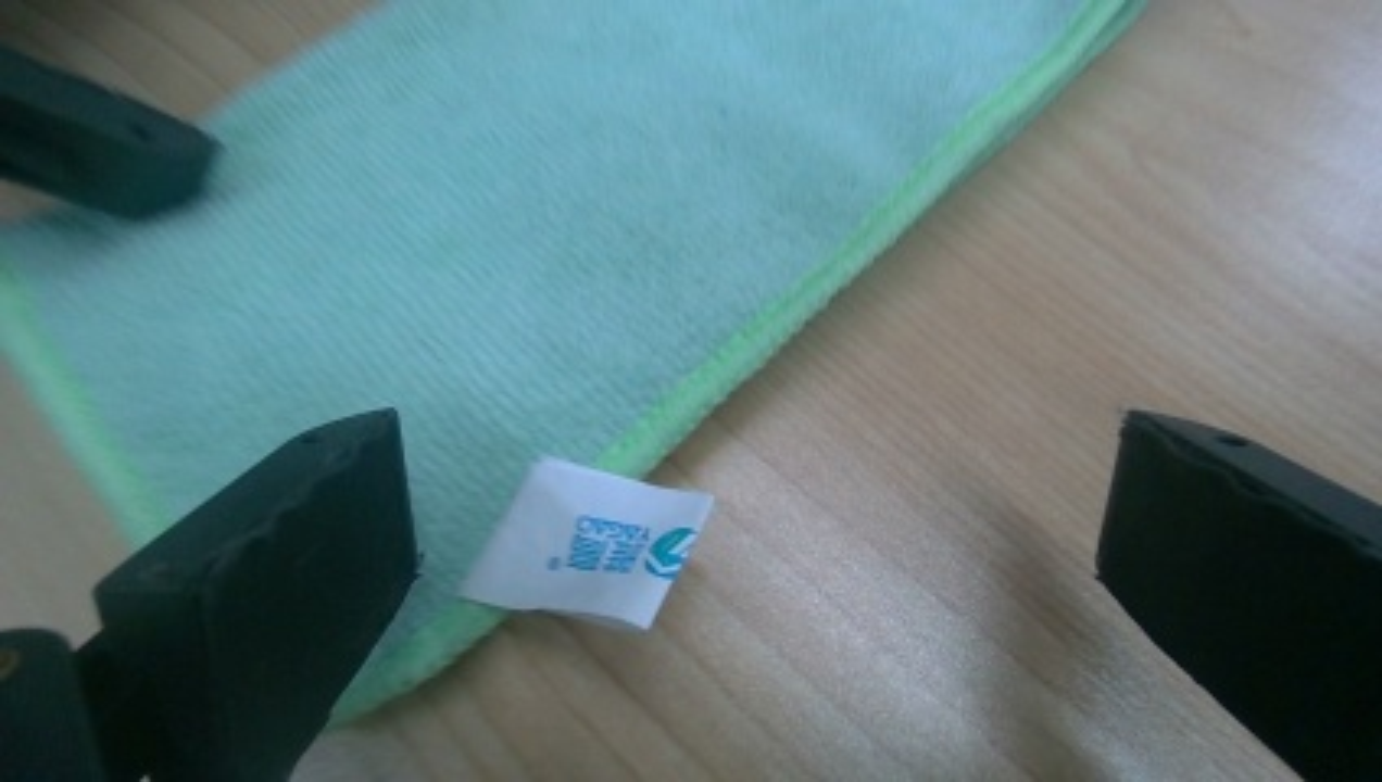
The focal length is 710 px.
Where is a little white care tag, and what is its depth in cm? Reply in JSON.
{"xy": [588, 549], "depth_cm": 9.9}
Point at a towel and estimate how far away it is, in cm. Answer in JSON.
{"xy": [549, 200], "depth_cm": 13.4}
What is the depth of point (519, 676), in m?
0.101
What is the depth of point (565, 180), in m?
0.136
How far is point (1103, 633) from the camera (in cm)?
10.1
